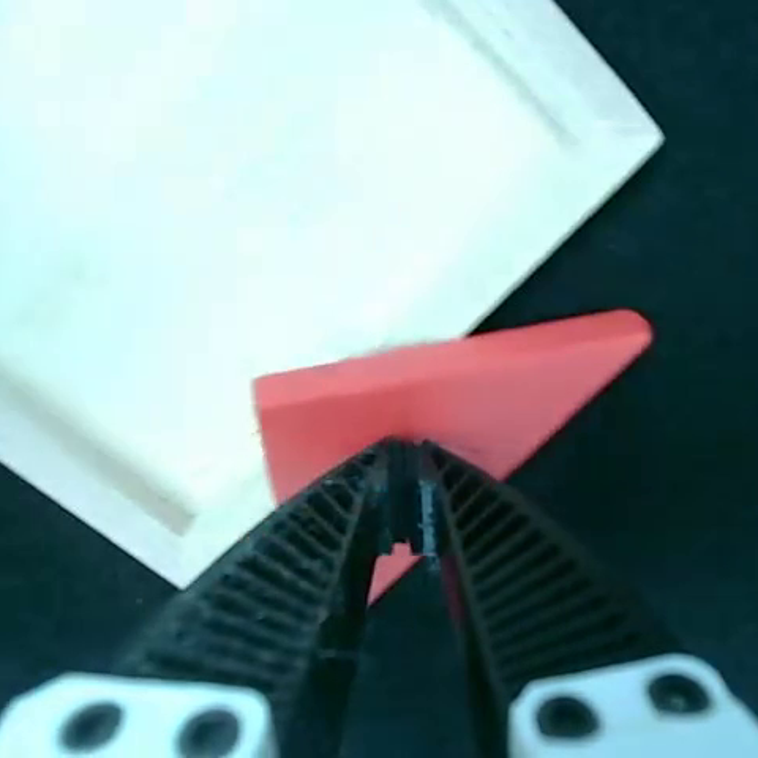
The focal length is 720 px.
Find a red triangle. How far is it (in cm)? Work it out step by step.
Location: (480, 381)
Edge pixels: (264, 446), (603, 386)
Size in pixels = sqrt((603 - 264)**2 + (446 - 386)**2) = 344 px
Physical size ~ 6.2 cm
Depth = focal length * physical size / size in pixels = 720 * 6.2 / 344 = 13.0 cm
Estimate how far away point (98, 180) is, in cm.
11.8
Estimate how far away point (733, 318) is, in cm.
13.1
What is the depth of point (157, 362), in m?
0.130
